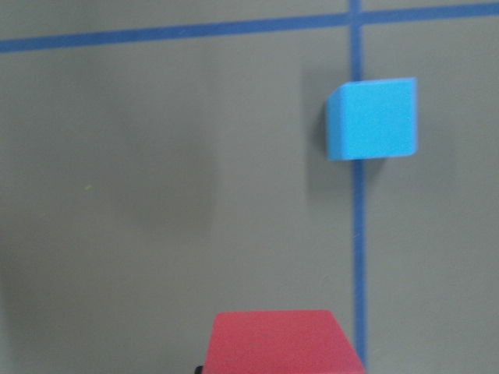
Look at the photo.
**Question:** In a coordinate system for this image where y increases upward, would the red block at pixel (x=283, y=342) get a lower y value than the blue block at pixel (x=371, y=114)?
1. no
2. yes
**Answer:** 2

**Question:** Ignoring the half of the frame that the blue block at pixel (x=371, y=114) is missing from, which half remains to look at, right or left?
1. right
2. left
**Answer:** 1

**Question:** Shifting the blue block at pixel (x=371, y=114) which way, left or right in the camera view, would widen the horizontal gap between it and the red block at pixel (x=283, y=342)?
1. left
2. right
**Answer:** 2

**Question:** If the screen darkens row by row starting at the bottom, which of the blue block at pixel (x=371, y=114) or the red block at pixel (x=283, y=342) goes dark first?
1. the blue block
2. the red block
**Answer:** 2

